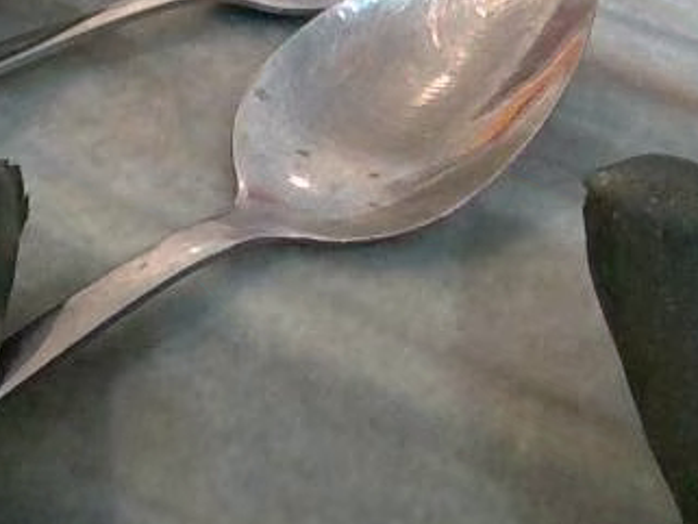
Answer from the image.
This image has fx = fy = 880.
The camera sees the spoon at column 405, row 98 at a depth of 12 centimetres.
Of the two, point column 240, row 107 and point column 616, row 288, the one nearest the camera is point column 616, row 288.
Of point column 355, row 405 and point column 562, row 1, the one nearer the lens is point column 355, row 405.
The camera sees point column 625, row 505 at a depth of 10 centimetres.
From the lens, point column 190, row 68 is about 14 centimetres away.
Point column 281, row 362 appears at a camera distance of 10 centimetres.
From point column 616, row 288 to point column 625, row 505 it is 2 centimetres.
